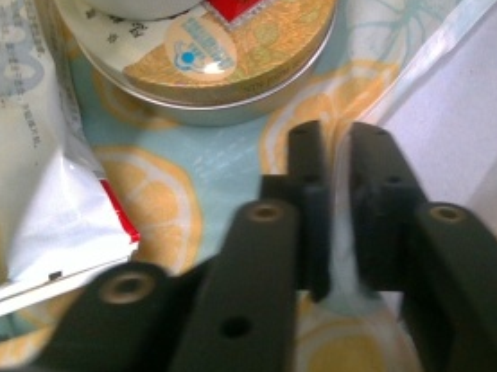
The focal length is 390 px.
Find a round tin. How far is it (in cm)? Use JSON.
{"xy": [214, 63], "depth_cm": 9.0}
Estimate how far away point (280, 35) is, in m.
0.093
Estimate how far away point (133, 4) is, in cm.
8.6
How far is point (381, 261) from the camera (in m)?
0.069
